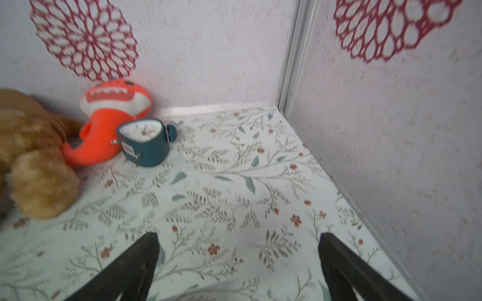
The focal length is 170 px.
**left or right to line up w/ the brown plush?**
left

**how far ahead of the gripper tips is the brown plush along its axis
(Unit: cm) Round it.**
~12 cm

